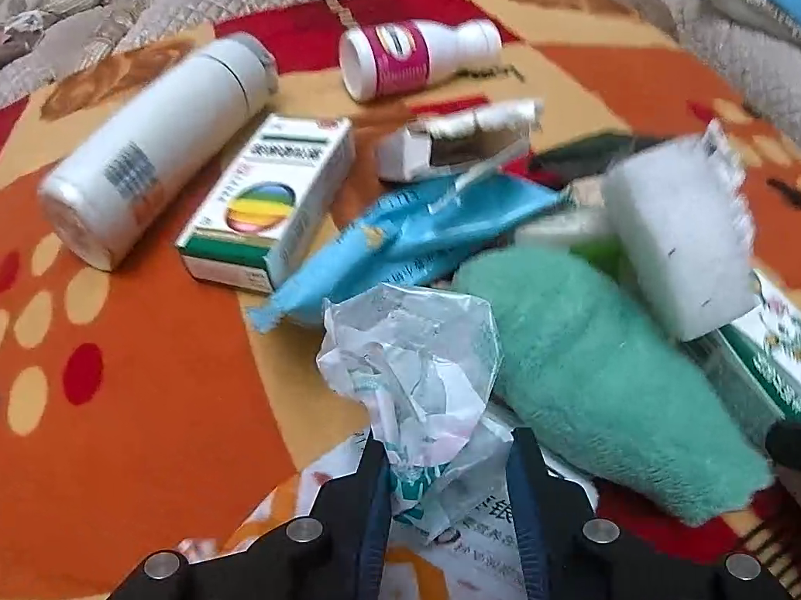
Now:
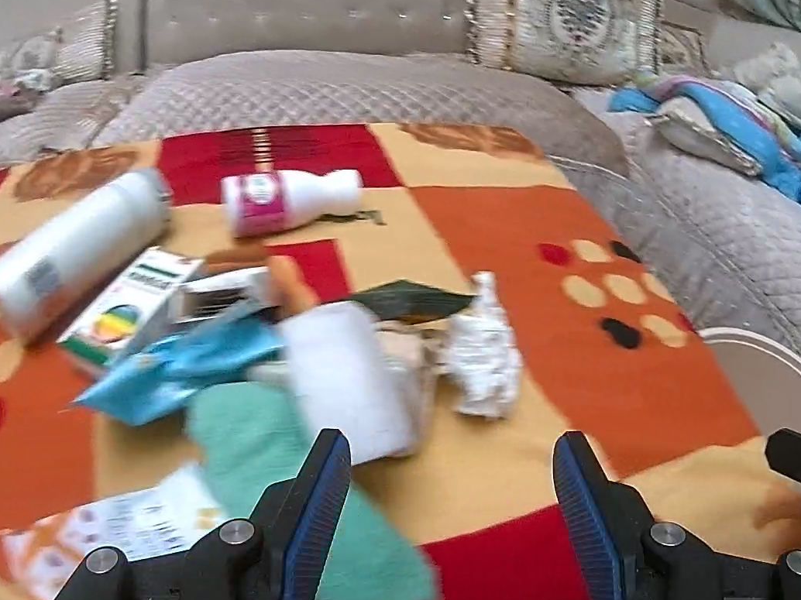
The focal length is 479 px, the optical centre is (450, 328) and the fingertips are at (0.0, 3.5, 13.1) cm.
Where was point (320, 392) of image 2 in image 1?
[687, 245]
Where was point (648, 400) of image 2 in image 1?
out of view
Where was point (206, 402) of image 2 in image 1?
[484, 276]
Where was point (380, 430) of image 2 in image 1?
[744, 287]
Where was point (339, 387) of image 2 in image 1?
[705, 238]
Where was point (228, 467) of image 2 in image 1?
[546, 357]
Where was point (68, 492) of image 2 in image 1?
[248, 451]
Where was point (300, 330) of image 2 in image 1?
[651, 171]
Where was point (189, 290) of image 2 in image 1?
[428, 132]
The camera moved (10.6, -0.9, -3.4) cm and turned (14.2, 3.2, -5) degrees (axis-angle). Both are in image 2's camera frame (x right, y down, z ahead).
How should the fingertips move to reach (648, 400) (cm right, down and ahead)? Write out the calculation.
Match in image 1: out of view, so can't triangulate
Depth by eye ≈ 28.6 cm
Right of the camera ≈ 12.7 cm
Down from the camera ≈ 4.6 cm
Offset = (right, down, depth) − fingertips = (12.7, 4.6, 28.6) − (0.0, 3.5, 13.1) = (12.7, 1.1, 15.5) cm
Is that point where the fingertips would close? no
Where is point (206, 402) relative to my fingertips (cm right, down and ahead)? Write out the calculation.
Match in image 1: (484, 276)
Lens distortion: too large to triangulate
Depth by eye ≈ 18.4 cm
Right of the camera ≈ -10.4 cm
Down from the camera ≈ 3.1 cm
Offset = (right, down, depth) − fingertips = (-10.4, 3.1, 18.4) − (0.0, 3.5, 13.1) = (-10.4, -0.4, 5.3) cm
Is that point where the fingertips would close? no
